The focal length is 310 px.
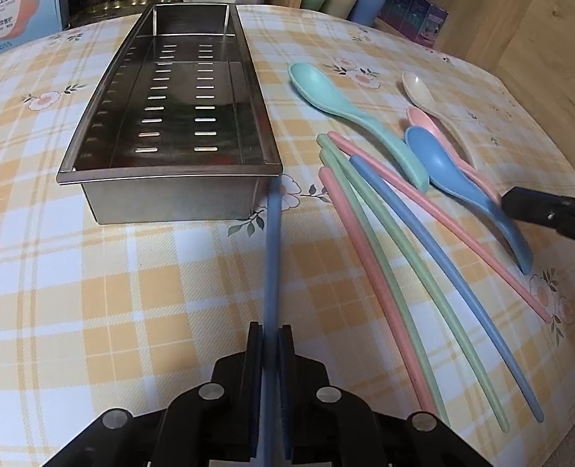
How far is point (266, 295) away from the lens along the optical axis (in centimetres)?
13.5

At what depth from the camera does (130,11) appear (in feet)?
1.300

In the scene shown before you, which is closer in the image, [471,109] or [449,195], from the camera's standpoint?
[449,195]

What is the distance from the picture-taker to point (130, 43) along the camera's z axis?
18.4 centimetres

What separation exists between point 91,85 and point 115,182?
0.557 feet

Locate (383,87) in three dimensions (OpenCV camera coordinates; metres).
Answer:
(0.105, -0.158, 0.300)

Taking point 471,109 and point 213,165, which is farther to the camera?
point 471,109

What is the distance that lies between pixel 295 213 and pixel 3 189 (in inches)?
7.35

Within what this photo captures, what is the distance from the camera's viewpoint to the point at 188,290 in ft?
0.431

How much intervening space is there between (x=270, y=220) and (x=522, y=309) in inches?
7.46

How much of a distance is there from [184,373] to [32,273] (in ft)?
0.303

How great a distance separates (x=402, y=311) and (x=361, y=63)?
0.307m

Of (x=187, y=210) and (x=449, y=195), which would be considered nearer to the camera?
(x=187, y=210)

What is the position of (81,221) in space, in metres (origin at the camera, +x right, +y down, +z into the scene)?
(-0.107, -0.008, 0.137)

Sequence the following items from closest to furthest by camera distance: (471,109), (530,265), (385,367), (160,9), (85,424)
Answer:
(85,424) → (385,367) → (530,265) → (160,9) → (471,109)

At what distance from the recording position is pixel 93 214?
0.131 metres

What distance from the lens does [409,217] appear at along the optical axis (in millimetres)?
185

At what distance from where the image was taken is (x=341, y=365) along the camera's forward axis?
12.7cm

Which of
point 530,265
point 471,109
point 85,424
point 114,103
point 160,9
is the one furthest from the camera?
point 471,109

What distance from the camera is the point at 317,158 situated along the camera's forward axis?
0.201 meters

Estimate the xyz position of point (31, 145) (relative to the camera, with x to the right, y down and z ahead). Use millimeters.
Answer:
(-178, -66, 158)

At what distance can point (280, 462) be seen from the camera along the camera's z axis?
98 mm

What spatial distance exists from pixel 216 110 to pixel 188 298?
14.3 centimetres
